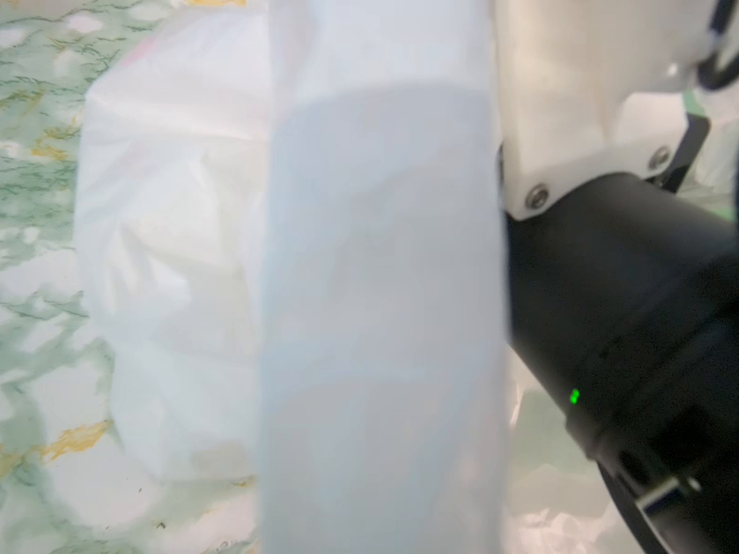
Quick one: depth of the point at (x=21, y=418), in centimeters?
15.6cm
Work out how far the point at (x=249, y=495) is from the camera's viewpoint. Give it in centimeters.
16.3cm
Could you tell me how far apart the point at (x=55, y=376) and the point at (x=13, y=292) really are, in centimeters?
4.5cm
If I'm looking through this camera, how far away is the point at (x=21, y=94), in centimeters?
17.3cm
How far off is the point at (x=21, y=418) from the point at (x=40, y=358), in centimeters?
2.6cm
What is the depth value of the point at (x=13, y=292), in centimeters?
16.2cm
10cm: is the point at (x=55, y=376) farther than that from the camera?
yes
